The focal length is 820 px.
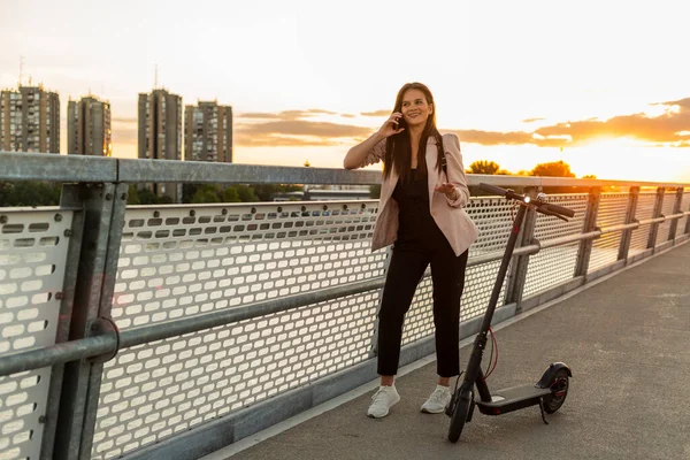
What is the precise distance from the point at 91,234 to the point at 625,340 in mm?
5335

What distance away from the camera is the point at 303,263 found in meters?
4.52

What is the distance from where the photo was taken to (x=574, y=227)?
9836 mm

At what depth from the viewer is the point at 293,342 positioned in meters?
4.61

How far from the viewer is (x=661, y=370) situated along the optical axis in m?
5.97

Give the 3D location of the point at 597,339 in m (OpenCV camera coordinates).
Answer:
(2.19, 0.95, 7.07)

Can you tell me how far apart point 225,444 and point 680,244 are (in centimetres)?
1729

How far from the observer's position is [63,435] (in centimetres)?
312

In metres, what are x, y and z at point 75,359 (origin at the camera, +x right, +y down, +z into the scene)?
(-0.98, 0.47, 2.96)

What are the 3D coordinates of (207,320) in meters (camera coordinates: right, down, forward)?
(-0.62, 0.41, 3.69)

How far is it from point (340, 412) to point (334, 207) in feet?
3.84

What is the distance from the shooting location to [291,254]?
14.4 ft

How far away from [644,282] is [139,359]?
9182 millimetres

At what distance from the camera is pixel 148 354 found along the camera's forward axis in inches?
140

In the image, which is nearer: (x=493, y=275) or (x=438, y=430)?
(x=438, y=430)

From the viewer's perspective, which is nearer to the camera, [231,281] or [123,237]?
[123,237]

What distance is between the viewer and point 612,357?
641cm

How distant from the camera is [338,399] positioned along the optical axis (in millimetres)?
4906

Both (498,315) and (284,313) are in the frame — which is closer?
(284,313)

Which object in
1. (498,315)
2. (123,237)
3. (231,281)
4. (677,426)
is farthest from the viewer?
(498,315)

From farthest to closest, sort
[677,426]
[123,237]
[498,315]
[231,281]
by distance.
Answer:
[498,315] > [677,426] > [231,281] > [123,237]

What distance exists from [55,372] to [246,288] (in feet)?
3.90

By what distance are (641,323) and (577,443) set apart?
13.1 ft
